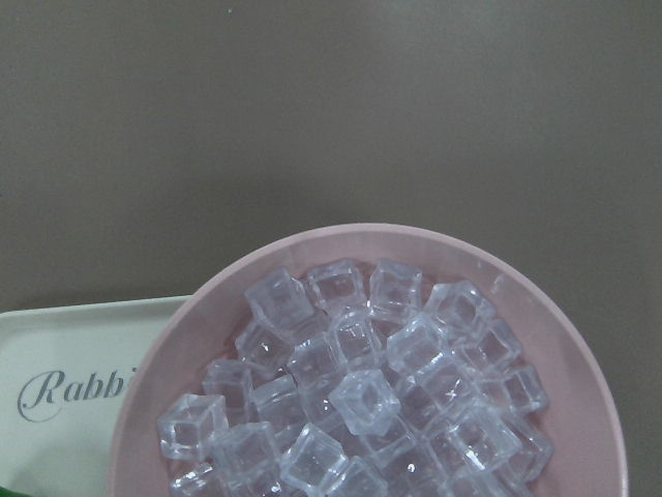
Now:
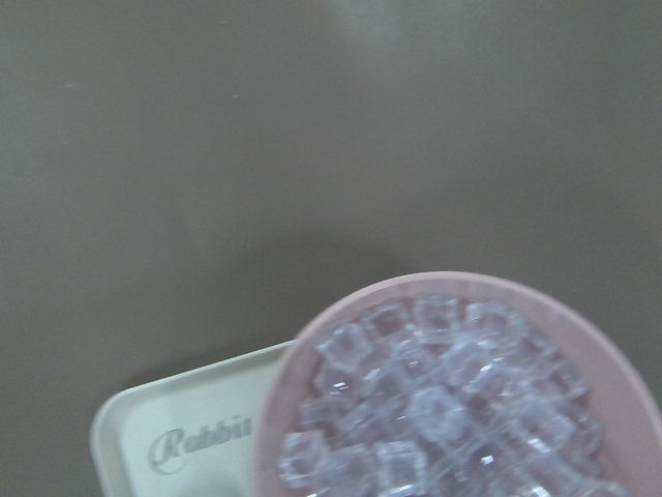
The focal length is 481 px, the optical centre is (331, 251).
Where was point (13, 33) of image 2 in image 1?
out of view
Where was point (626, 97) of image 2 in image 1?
out of view
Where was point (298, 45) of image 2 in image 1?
out of view
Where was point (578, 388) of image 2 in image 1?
moved
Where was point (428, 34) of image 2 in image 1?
out of view
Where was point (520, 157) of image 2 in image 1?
[603, 143]
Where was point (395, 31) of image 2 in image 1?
out of view
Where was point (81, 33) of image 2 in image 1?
out of view
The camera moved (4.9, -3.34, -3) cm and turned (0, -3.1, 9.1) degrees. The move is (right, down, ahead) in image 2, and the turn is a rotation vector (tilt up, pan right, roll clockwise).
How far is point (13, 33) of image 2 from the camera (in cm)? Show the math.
Same point in image 1: out of view, so can't triangulate
Depth ~ 34.5 cm
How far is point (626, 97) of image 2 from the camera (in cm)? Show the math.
Same point in image 1: out of view, so can't triangulate
Depth ~ 33.5 cm
